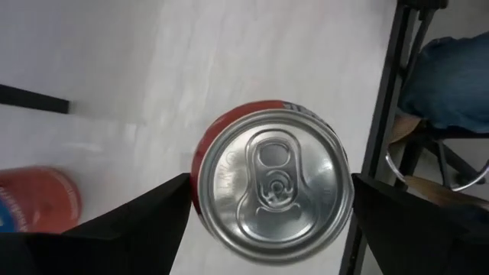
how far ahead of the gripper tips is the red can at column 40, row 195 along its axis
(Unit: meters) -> Close to 0.038 m.
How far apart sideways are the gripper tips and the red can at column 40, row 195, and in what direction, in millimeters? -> Around 142 mm left.
